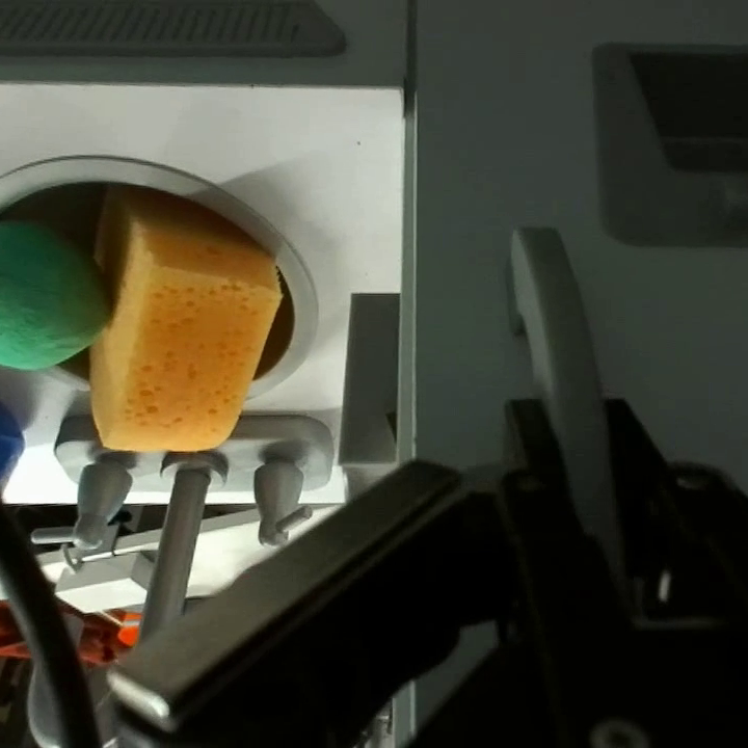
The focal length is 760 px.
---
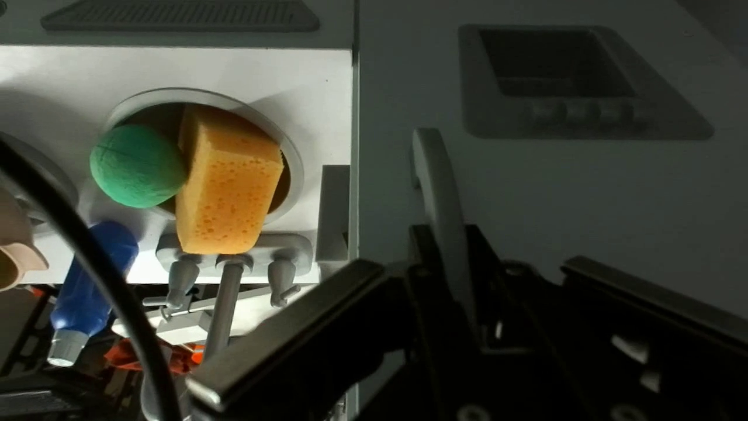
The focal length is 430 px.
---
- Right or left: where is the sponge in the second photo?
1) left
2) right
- 1
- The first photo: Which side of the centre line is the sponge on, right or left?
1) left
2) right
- 1
